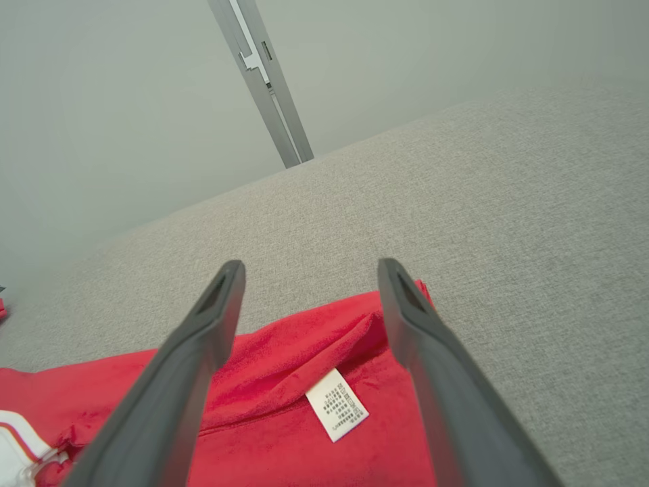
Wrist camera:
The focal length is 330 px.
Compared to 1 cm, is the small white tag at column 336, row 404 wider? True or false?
true
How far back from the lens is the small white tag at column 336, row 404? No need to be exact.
roughly 19 cm
